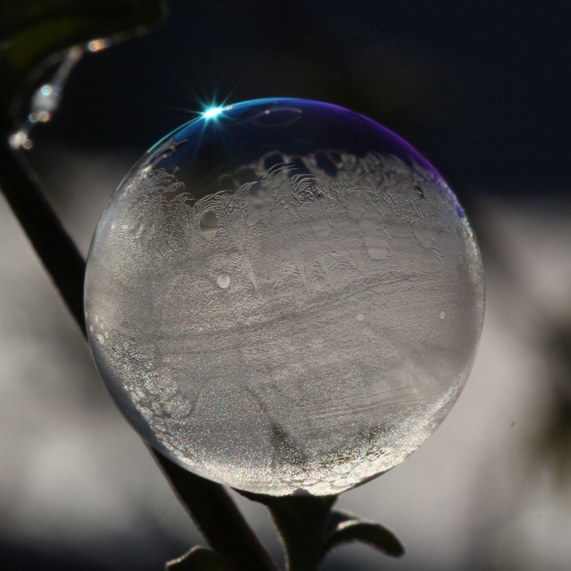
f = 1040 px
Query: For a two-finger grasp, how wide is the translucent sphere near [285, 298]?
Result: 4.2cm
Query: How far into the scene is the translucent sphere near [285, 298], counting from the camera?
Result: 10.8cm
